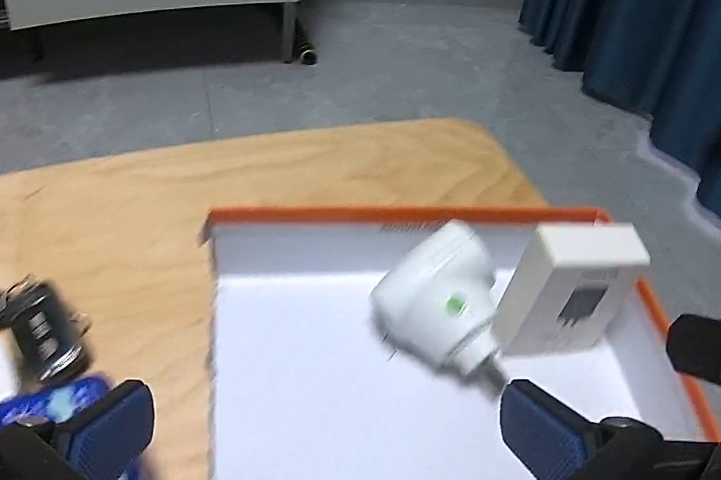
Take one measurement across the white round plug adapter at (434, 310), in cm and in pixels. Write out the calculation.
Physical size ~ 6.0 cm
Edges: (373, 317), (496, 304)
Size in the image = sqrt((496 - 373)**2 + (317 - 304)**2) = 124 px
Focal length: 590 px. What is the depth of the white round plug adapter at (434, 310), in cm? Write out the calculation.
Distance = focal length * physical size / size in the image = 590 * 6.0 / 124 = 28.5 cm
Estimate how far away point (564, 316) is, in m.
0.28
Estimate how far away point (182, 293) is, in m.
0.32
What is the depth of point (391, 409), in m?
0.28
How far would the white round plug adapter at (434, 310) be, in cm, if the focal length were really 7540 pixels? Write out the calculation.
Distance = focal length * physical size / size in the image = 7540 * 6.0 / 124 = 364.8 cm
